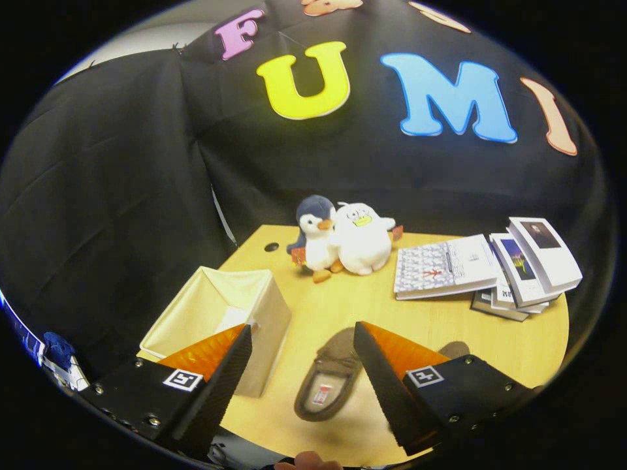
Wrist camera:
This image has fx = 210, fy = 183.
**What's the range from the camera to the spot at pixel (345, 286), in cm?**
53.2

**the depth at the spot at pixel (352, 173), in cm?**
65.2

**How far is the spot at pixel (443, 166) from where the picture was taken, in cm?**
49.3

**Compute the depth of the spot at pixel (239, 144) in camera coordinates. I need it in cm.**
77.2

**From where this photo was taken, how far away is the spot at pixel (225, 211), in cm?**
108.6

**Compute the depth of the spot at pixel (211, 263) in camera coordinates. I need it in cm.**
108.4

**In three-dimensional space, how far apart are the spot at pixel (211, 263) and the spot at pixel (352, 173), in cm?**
90.6

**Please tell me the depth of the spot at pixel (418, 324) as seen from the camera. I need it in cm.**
38.2

